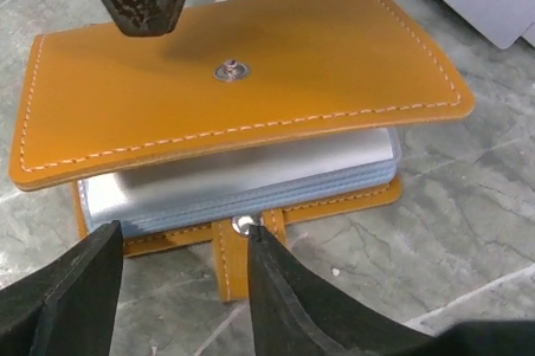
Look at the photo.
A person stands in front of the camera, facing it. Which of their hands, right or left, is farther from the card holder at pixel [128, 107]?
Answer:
Left.
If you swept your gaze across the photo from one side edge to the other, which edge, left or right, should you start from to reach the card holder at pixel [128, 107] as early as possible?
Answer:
Left.
